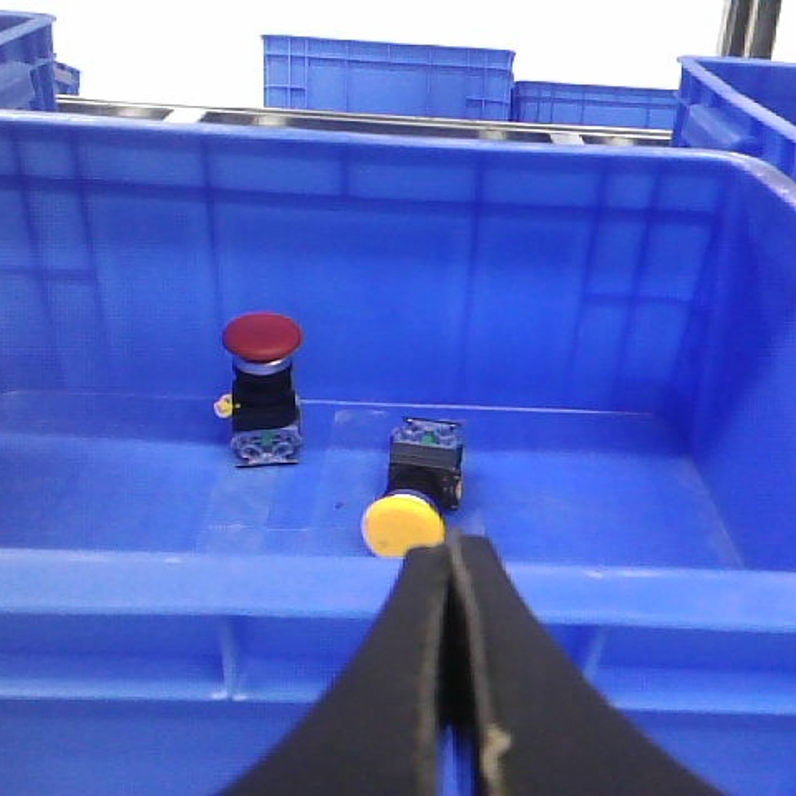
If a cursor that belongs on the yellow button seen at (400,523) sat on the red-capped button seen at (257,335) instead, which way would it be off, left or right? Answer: Left.
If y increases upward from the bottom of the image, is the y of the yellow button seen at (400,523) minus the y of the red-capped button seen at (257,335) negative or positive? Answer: Negative.
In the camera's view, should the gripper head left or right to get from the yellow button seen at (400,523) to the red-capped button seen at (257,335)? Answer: Left.
